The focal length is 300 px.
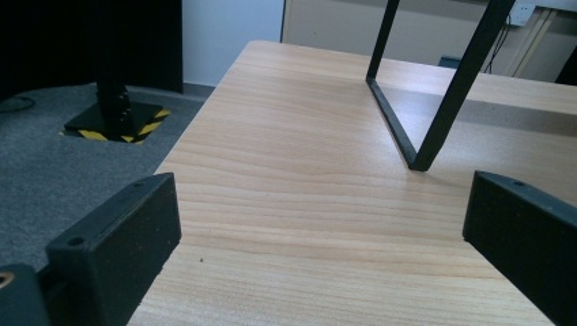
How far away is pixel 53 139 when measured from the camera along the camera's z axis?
137.7 cm

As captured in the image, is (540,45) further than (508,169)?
Yes

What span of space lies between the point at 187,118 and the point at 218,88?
55.43 inches

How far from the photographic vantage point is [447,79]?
55.5 cm

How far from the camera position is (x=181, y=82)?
5.652ft

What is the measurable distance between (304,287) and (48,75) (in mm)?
1963

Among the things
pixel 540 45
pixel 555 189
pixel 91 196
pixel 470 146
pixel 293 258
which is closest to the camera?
pixel 293 258

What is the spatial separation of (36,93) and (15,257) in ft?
4.140

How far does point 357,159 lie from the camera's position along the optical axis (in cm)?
28.5

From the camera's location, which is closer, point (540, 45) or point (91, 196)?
point (91, 196)

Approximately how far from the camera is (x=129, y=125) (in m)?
1.493

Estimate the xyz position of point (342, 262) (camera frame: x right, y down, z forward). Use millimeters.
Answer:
(33, 62, 184)

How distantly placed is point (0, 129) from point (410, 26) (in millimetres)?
2018

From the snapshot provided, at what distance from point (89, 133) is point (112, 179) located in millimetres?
407

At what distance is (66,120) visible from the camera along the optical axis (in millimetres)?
1524

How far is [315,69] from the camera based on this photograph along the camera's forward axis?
0.499 meters

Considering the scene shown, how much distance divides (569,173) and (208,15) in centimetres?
164.8

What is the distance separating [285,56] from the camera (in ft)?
1.778

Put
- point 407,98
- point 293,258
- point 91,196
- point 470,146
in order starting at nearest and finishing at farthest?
point 293,258 → point 470,146 → point 407,98 → point 91,196

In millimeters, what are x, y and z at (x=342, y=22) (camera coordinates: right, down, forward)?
(270, -712, 1484)

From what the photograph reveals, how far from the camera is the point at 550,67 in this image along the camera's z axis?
1.396 metres

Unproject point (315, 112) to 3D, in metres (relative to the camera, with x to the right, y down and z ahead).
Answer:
(0.032, -0.063, 0.361)
